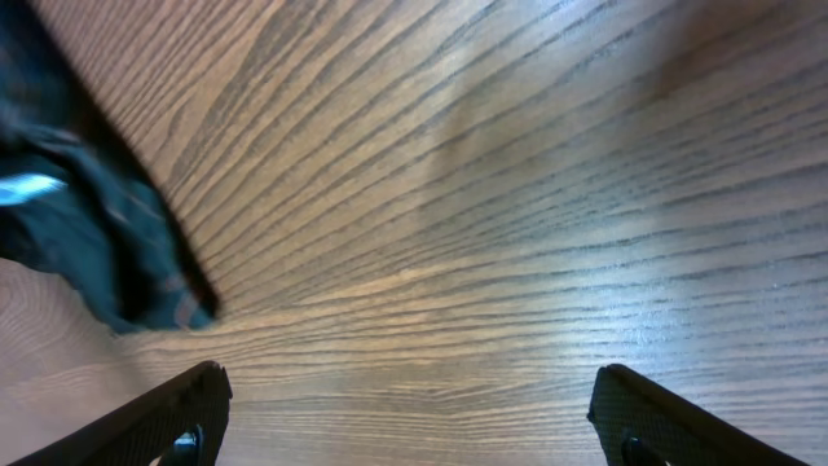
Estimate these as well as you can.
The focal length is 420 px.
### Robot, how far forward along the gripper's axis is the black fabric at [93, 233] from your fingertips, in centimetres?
18.9

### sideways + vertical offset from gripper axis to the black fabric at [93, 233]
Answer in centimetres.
22.2 left; 5.1 down

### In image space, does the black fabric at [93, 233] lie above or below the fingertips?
above

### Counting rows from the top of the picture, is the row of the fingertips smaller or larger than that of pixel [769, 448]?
smaller

